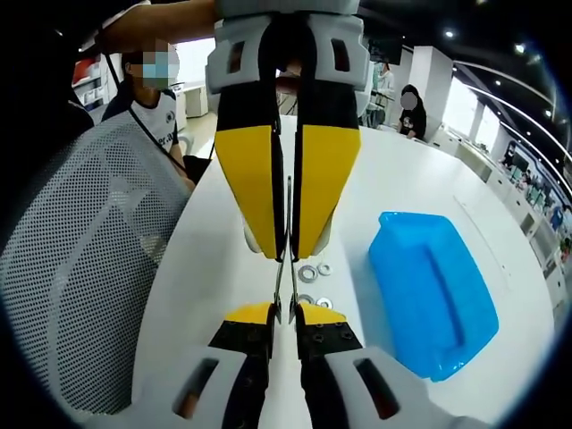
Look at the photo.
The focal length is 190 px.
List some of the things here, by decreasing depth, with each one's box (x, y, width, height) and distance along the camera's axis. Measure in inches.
- metal washer: [316, 263, 16, 13], 7.1 in
- metal washer: [298, 265, 20, 18], 6.9 in
- metal washer: [315, 297, 18, 12], 6.1 in

